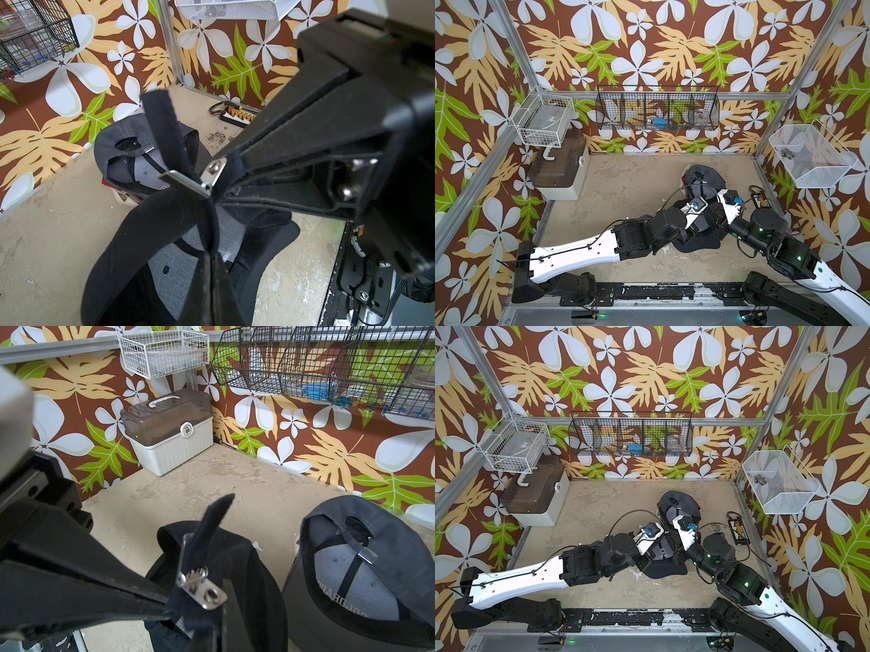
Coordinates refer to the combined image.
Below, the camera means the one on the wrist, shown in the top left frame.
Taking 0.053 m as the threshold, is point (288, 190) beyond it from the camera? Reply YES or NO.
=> YES
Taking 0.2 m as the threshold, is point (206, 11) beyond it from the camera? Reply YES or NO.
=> YES
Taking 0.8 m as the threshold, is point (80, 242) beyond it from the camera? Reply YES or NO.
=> NO
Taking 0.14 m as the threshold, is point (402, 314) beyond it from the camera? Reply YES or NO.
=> YES
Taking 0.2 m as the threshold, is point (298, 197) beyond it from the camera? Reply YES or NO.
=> NO
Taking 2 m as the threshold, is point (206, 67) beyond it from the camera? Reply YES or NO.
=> NO
